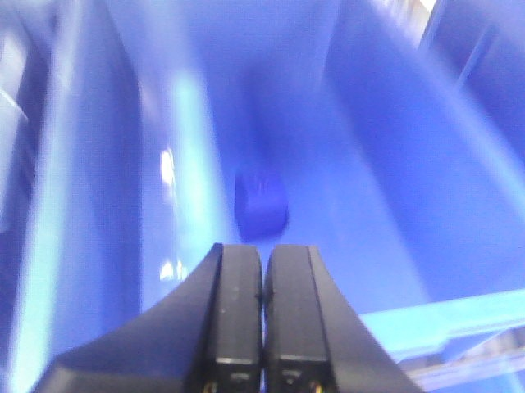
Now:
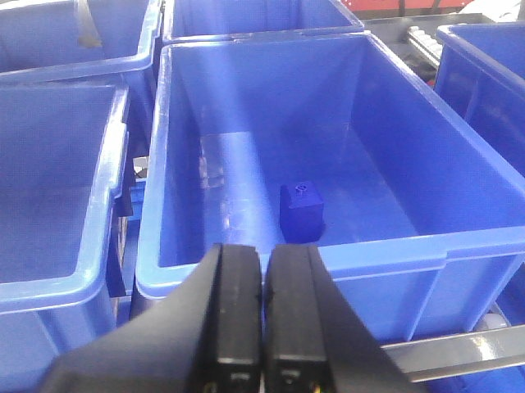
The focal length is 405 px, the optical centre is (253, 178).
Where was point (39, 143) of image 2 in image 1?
out of view
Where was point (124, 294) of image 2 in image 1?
hidden
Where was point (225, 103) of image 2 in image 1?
[170, 50]
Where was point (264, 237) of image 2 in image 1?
[216, 234]
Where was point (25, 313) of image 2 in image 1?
out of view
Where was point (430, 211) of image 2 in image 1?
[413, 209]
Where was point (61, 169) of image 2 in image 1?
out of view
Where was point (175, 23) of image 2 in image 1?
out of view
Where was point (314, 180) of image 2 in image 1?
[278, 154]
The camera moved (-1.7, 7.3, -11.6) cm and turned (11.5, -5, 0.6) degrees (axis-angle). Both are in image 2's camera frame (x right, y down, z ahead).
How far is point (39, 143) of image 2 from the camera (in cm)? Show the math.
Match in image 1: out of view, so can't triangulate
Depth: about 57.7 cm
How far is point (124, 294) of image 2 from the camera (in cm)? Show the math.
Match in image 1: hidden, so can't triangulate
Depth: about 44.8 cm
